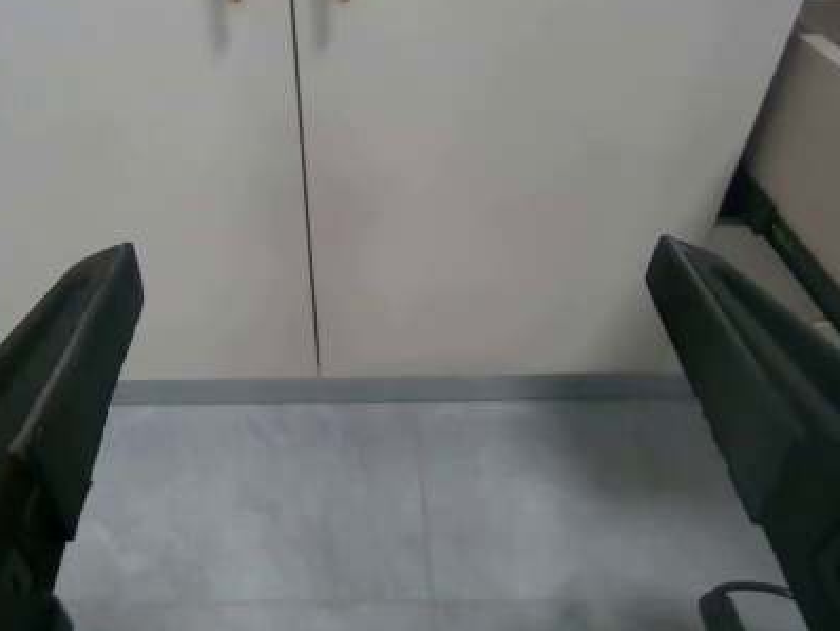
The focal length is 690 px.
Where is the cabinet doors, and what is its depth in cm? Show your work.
Position in the image: (309, 98)
Edge pixels: (304, 141), (743, 141)
Size in pixels = 743 - 304 = 439 px
Real size ~ 41.9 cm
Depth = focal length * real size / size in pixels = 690 * 41.9 / 439 = 65.9 cm
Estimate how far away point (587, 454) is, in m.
0.919
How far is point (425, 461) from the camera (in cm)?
91.8
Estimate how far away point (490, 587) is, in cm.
79.6
